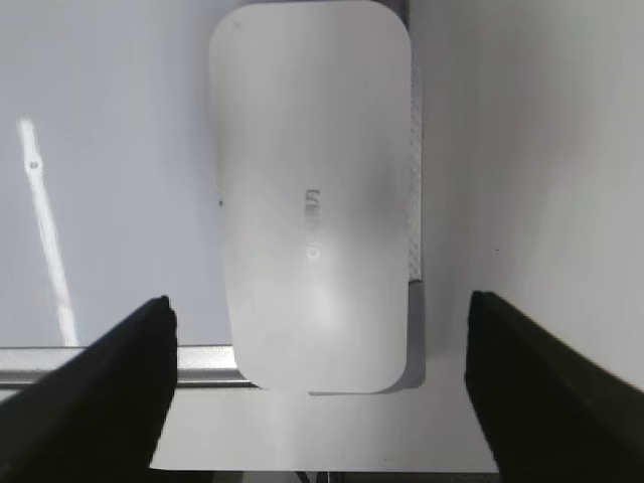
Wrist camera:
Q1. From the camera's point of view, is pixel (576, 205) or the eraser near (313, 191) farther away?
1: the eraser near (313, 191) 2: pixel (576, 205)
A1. 2

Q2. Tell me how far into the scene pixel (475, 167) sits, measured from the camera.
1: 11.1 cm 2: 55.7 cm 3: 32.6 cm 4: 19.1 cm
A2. 4

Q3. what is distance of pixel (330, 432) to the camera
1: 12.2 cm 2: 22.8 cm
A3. 2

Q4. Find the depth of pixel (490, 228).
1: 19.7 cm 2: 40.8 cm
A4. 1

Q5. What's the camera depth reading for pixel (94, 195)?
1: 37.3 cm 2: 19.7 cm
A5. 2

